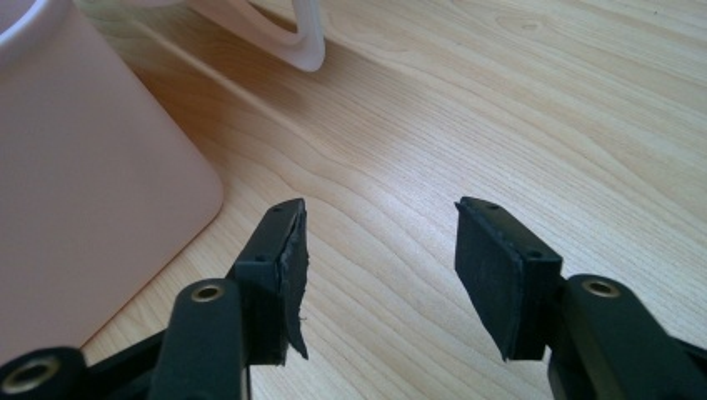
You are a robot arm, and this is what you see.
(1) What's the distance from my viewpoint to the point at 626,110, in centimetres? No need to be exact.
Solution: Estimated at 20 cm.
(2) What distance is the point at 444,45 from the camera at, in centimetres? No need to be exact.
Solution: 25 cm.
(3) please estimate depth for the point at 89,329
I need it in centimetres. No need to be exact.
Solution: Depth: 18 cm.
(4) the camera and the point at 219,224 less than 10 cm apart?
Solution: Nope
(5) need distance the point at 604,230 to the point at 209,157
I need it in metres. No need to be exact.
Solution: My estimate is 0.23 m.
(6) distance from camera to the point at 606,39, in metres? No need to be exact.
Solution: Around 0.23 m.
